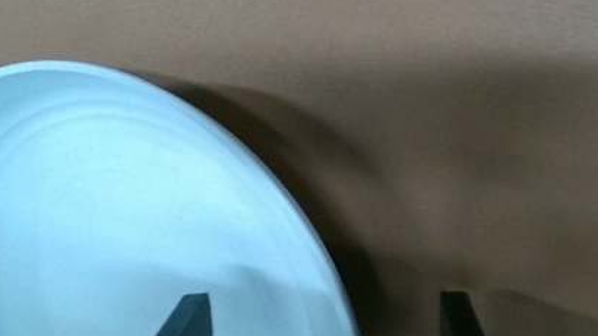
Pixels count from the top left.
By how much should the gripper move forward to bring its tips level with the pale blue plate near 82,240 (mm)? No need to be exact. Use a full sentence.
Answer:
Along where the gripper points, the separation between its tips and the pale blue plate near 82,240 is 45 mm.
how far is the pale blue plate near 82,240 off the gripper centerline, left or right (mm)? No need to be exact. Use a full sentence.
Answer:
To be in line with the pale blue plate near 82,240, the fingertips should slide 92 mm left.
